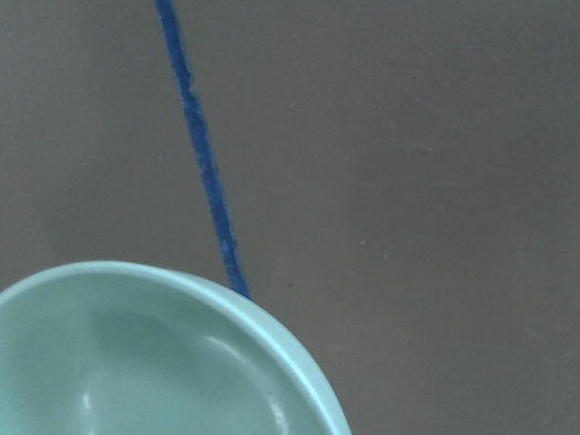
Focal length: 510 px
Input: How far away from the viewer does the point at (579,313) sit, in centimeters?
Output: 21.6
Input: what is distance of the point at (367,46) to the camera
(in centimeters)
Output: 23.1
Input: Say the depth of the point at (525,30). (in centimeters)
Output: 21.0
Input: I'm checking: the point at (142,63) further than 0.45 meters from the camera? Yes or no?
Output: No
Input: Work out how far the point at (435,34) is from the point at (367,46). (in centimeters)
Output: 3.1
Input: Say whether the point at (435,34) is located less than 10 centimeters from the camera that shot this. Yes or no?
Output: No
